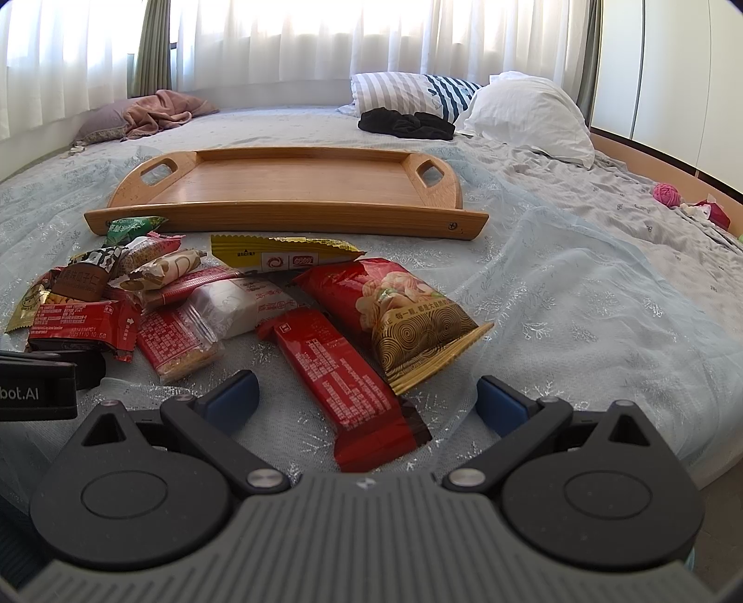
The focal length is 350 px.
- estimated depth of the red nut bag @ (413, 327): 14 centimetres
- the yellow snack bag @ (251, 254) end-to-end length: 7 centimetres
- nearer item, the yellow snack bag @ (251, 254) vs the red pouch @ (377, 428): The red pouch
